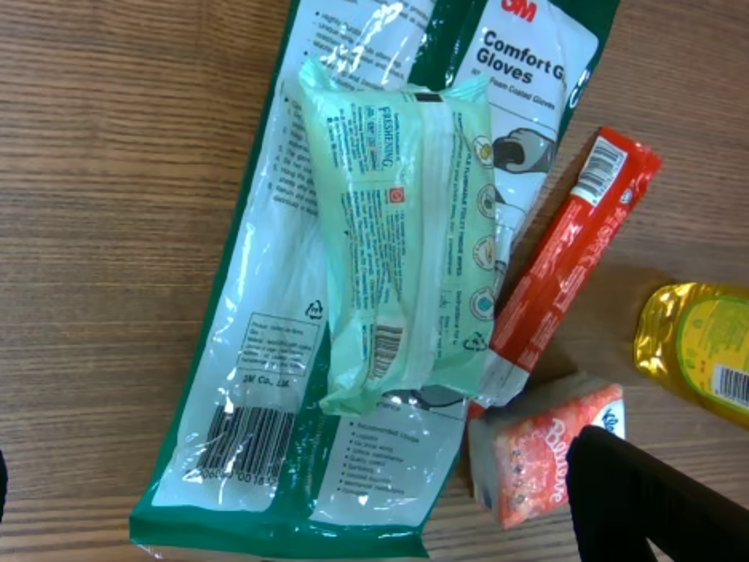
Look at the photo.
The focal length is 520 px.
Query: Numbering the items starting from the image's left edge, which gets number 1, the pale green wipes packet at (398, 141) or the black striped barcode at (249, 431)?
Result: The black striped barcode
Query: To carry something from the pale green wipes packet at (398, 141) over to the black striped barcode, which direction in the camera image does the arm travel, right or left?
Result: Left
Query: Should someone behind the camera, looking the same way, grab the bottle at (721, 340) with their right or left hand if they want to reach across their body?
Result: Left
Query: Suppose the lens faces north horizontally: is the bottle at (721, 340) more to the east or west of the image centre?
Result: East
